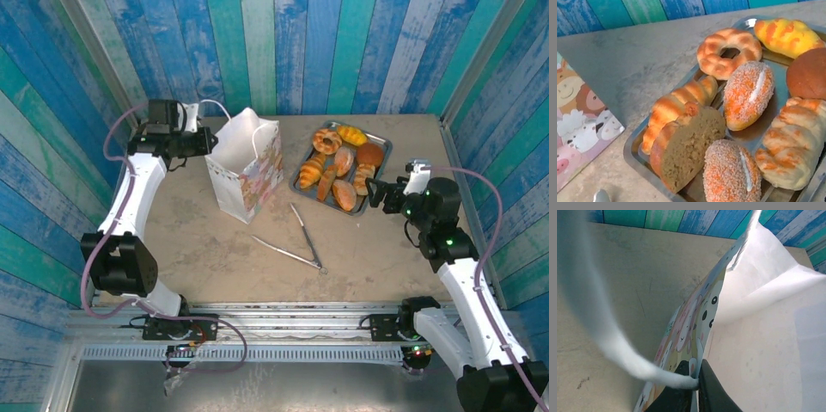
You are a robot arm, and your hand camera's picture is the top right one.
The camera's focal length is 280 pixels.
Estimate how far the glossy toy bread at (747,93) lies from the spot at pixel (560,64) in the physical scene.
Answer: Around 0.24 metres, point to point.
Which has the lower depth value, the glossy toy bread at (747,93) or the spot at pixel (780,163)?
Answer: The spot at pixel (780,163) is nearer the lens.
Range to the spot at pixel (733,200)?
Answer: 0.29 metres or so.
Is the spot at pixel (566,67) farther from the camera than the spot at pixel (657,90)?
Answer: no
